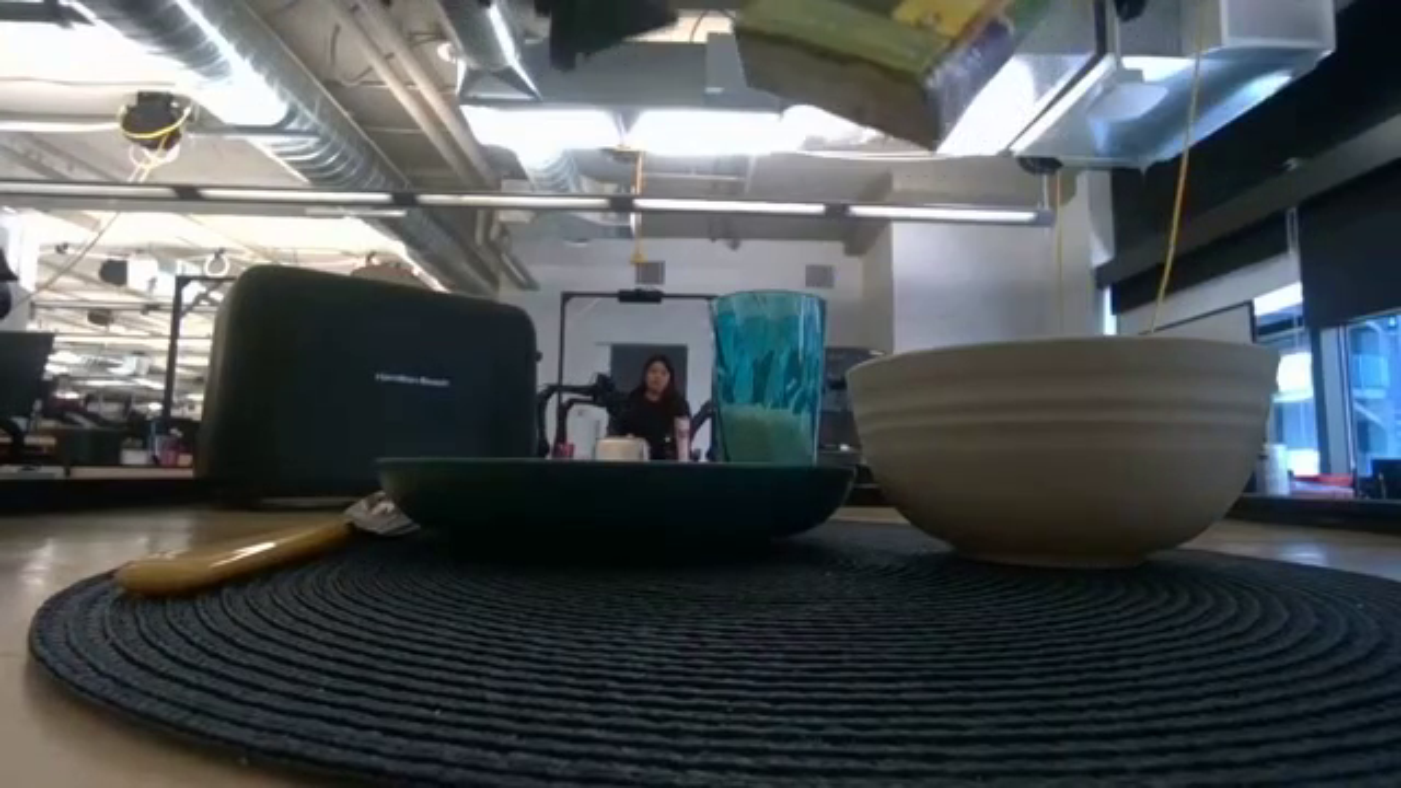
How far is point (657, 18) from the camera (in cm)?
55.0
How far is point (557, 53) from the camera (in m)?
0.57
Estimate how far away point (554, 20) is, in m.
0.56
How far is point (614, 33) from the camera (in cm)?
54.9
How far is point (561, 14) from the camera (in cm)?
55.7
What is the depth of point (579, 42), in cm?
56.5
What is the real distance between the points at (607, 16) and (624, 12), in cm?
1.4
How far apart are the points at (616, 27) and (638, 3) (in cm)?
2.7
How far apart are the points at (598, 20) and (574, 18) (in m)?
0.02
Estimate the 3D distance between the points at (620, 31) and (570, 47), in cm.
4.2
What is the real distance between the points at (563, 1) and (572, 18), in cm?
1.3
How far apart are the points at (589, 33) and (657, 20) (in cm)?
5.3
